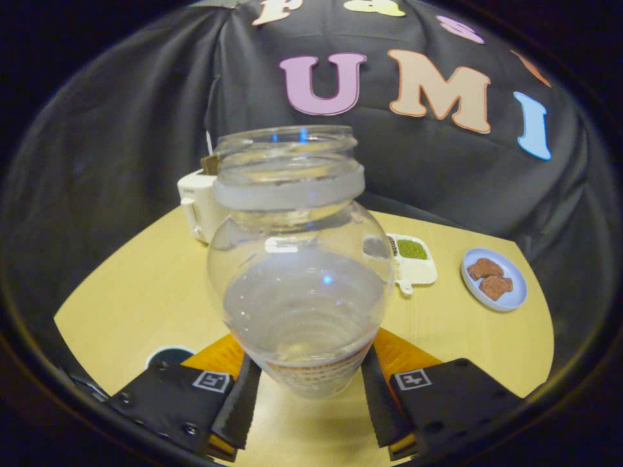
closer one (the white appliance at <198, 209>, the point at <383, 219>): white appliance at <198, 209>
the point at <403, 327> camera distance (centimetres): 27.8
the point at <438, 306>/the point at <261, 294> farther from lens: point at <438, 306>
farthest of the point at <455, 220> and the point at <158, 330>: point at <455, 220>
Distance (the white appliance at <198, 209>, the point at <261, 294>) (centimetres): 40.5
